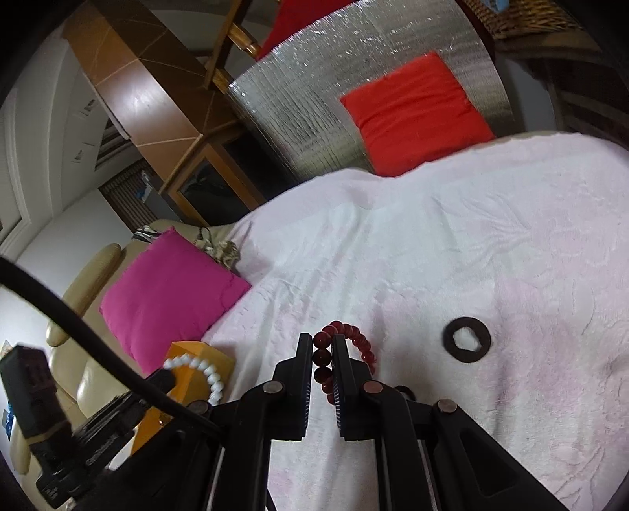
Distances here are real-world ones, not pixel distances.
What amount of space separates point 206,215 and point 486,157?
1094mm

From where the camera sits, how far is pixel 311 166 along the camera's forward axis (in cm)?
95.9

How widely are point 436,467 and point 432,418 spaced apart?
0.064ft

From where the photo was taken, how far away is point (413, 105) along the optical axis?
547mm

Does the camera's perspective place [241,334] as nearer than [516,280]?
No

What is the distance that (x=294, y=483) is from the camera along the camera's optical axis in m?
0.17

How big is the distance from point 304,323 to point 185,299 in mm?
354

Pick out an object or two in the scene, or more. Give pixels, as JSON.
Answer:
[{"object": "dark flat ring", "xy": [467, 339]}, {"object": "red bead bracelet", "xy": [354, 338]}]

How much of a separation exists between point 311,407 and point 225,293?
405 mm

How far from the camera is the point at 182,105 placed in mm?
660

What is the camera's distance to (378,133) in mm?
629

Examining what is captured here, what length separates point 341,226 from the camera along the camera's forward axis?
0.48 metres

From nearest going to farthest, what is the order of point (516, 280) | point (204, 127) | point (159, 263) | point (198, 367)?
point (516, 280) → point (198, 367) → point (159, 263) → point (204, 127)

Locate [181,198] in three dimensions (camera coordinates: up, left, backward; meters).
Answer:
(0.371, 0.644, -0.964)

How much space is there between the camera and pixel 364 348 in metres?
0.16

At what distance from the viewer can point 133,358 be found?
472 mm

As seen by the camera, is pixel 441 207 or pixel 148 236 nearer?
pixel 441 207

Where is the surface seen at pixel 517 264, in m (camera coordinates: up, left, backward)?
(0.013, -0.205, -0.186)
